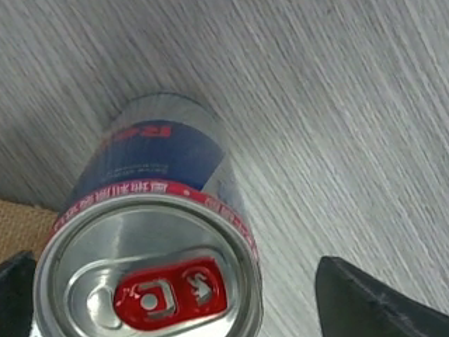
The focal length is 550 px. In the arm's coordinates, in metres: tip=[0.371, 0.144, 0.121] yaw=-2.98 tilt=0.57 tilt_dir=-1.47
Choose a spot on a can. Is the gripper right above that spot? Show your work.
Can: at (146, 285)
Where the gripper would land: (181, 265)
Error right in the image ≈ -0.009 m
Error up in the image ≈ 0.009 m (measured in the arm's xy plane; from this camera angle, the point appears below the landing spot)
Image right, in the arm's axes = (cos(yaw), sin(yaw)) = (cos(-2.98), sin(-2.98)) = (-0.987, -0.161)
Image up, in the arm's axes = (-sin(yaw), cos(yaw)) = (0.161, -0.987)
Move = error right × image right + error up × image up = -0.009 × (-0.987, -0.161) + 0.009 × (0.161, -0.987) = (0.010, -0.007) m
Target = tip + move = (0.371, 0.144) + (0.010, -0.007) = (0.381, 0.137) m
Length of the move = √(0.010² + (-0.007)²) = 0.012 m
Lined up (within 0.02 m)? 0.012 < 0.02, so yes
